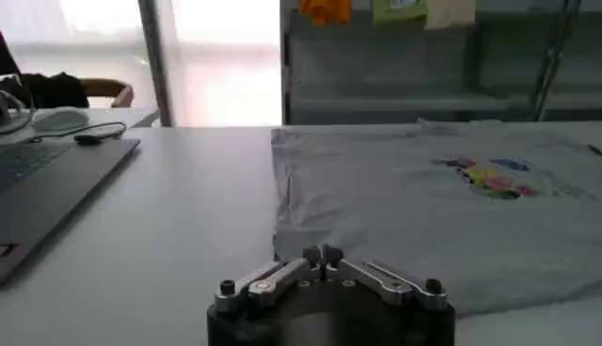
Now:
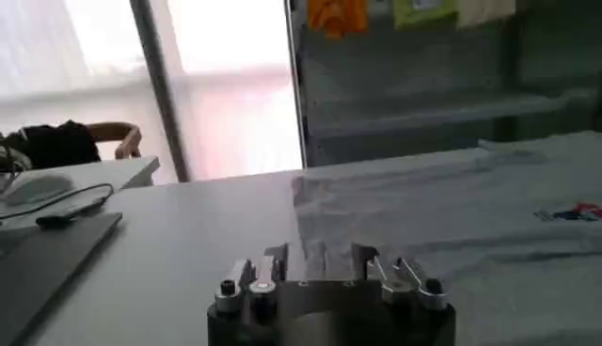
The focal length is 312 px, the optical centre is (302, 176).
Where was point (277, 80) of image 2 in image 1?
[266, 57]
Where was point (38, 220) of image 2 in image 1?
[75, 137]
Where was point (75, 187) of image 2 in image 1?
[92, 123]
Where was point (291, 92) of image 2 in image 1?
[278, 68]
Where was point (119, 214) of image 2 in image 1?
[138, 140]
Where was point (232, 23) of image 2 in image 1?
out of view
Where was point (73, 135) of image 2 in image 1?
[68, 86]
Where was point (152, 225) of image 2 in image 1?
[163, 150]
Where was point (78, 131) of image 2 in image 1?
[72, 83]
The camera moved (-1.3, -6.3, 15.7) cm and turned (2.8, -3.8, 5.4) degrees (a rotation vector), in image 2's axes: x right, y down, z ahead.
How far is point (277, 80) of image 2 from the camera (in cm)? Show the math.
Same point in image 1: (266, 57)
Lens distortion: small
Without the rotation = (266, 57) rotated by (-2.8, 3.8, -5.4) degrees = (277, 78)
Shift in y = 78 − 80 = -2 px, too small to triangulate
Depth by eye ≈ 154.1 cm
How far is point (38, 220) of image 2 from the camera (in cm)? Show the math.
Same point in image 1: (75, 137)
Lens distortion: small
Without the rotation = (75, 137) rotated by (-2.8, 3.8, -5.4) degrees = (104, 173)
Shift in x = 104 − 38 = 66 px
Pixels from centre = 104 − 302 = -198 px
Depth = (focal length × move right − pixels from centre × move ahead) ÷ shift = (312 × (-1.3) − (-198) × 15.7) ÷ 66 = (-405.6 − (-3108.6)) ÷ 66 = 2703 ÷ 66 = 41.0 cm
